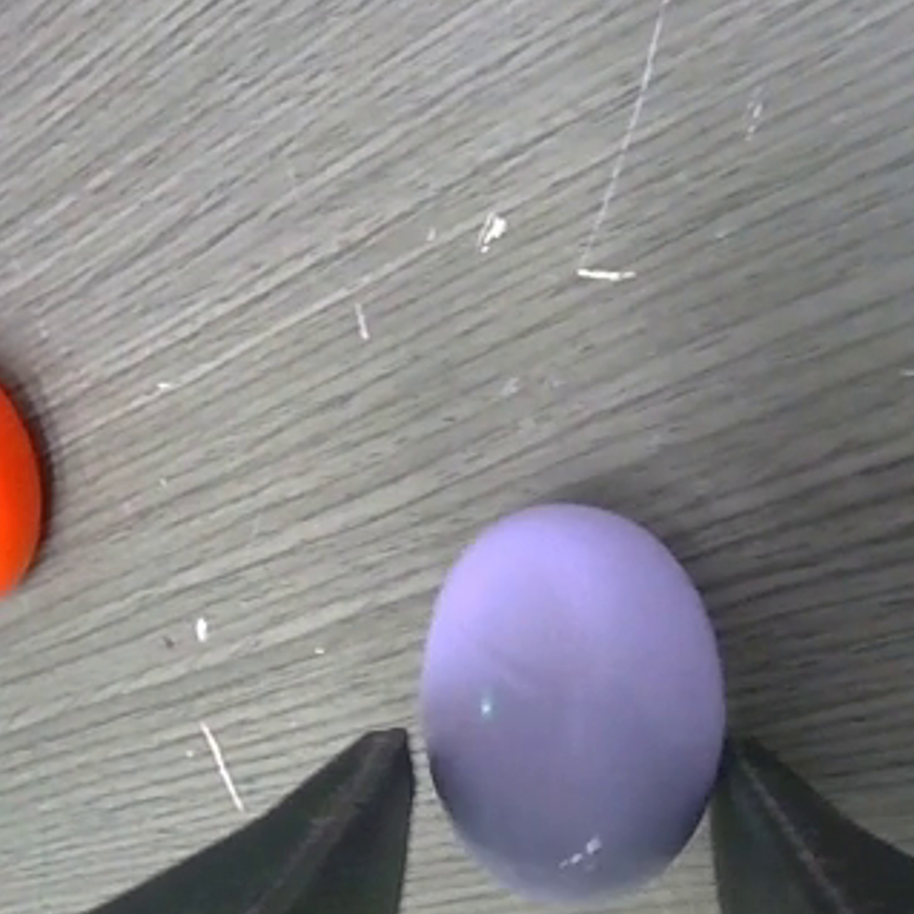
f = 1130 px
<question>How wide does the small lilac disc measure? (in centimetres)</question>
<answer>3.6</answer>
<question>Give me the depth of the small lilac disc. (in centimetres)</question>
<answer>12.7</answer>
